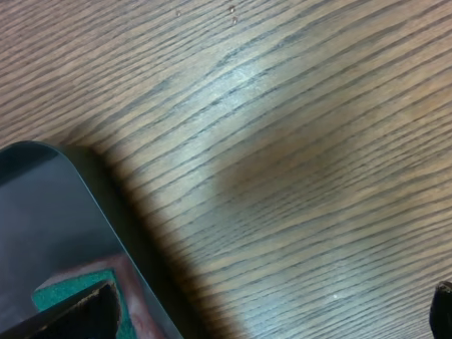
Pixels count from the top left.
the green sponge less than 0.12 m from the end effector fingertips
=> No.
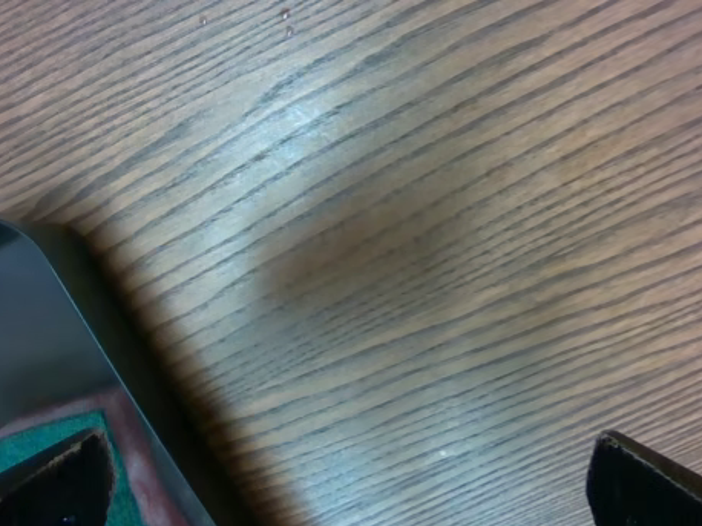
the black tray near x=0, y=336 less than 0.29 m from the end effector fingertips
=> Yes.
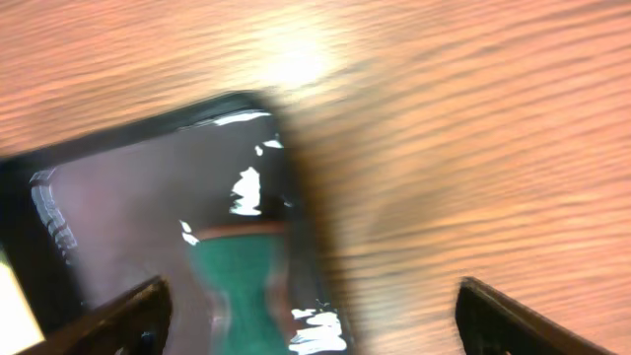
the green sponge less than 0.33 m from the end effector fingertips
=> Yes.
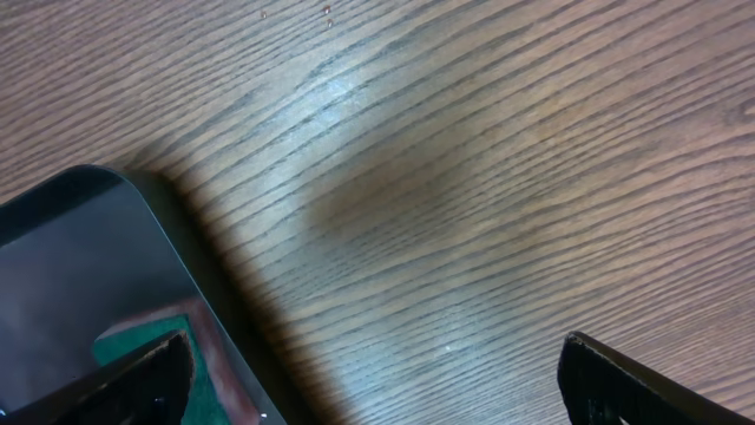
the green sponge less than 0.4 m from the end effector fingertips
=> Yes.
